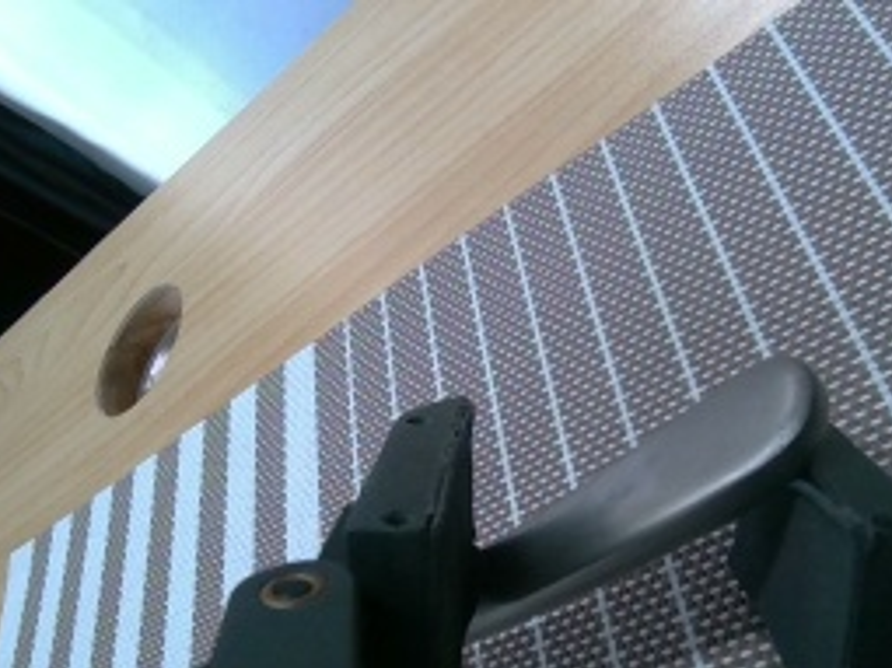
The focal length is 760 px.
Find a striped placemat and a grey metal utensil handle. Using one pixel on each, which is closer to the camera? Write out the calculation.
Striped placemat: at (858, 211), depth ≈ 12.1 cm
Grey metal utensil handle: at (729, 449), depth ≈ 8.1 cm
Compare the depths: 8.1 < 12.1
Answer: grey metal utensil handle
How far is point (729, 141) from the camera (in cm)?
14.1
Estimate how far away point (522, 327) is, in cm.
15.4
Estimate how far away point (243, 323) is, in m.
0.222
